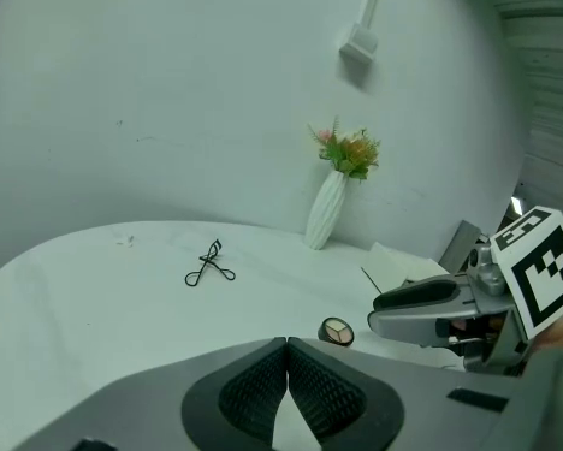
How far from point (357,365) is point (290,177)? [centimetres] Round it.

47

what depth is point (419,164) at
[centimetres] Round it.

58

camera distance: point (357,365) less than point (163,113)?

Yes.

